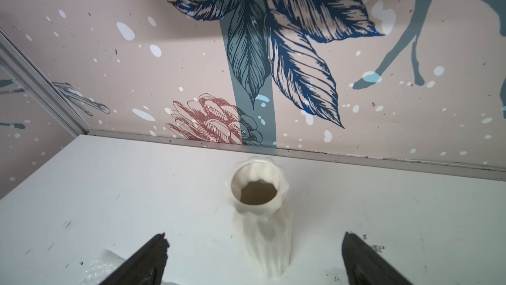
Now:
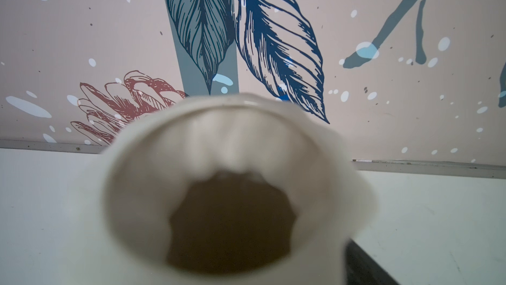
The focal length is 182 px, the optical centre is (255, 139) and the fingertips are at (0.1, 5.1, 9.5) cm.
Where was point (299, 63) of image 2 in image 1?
[318, 86]
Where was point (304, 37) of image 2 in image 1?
[321, 70]
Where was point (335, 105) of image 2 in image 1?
[348, 115]
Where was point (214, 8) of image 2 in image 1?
[256, 55]
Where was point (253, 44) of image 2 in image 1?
[283, 75]
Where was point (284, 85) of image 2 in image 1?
[306, 101]
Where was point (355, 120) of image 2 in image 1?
[366, 126]
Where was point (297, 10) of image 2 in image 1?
[314, 53]
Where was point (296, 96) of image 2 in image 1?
[316, 108]
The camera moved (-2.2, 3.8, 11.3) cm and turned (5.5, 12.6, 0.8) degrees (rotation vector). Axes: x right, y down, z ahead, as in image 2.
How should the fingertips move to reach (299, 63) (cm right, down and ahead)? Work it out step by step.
Same point in image 1: (318, 86)
Lens distortion: small
With the camera's turn undone = (318, 86) rotated by (-5.5, -12.6, -0.8) degrees = (274, 106)
Parallax in y = 106 - 63 = 43 px
Pixels from centre = 106 - 139 = -33 px
Depth = (focal length · move down - pixels from centre · move ahead) / parallax = (182 · 3.8 - (-33) · 11.3) / 43 = (691.6 - (-372.9)) / 43 = 1064.5 / 43 = 24.8 cm
Right of the camera ≈ 6.1 cm
Down from the camera ≈ -9.6 cm
Offset = (right, down, depth) - fingertips = (6.1, -9.6, 24.8) - (0.1, 5.1, 9.5) = (6.0, -14.7, 15.3) cm
Is that point where the fingertips would close? no
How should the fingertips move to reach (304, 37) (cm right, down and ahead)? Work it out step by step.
Same point in image 1: (321, 70)
Lens distortion: small
With the camera's turn undone = (321, 70) rotated by (-5.5, -12.6, -0.8) degrees = (276, 92)
Parallax in y = 92 - 37 = 55 px
Pixels from centre = 92 - 139 = -47 px
Depth = (focal length · move down - pixels from centre · move ahead) / parallax = (182 · 3.8 - (-47) · 11.3) / 55 = (691.6 - (-531.1)) / 55 = 1222.7 / 55 = 22.2 cm
Right of the camera ≈ 6.1 cm
Down from the camera ≈ -11.6 cm
Offset = (right, down, depth) - fingertips = (6.1, -11.6, 22.2) - (0.1, 5.1, 9.5) = (6.0, -16.7, 12.7) cm
Is that point where the fingertips would close? no
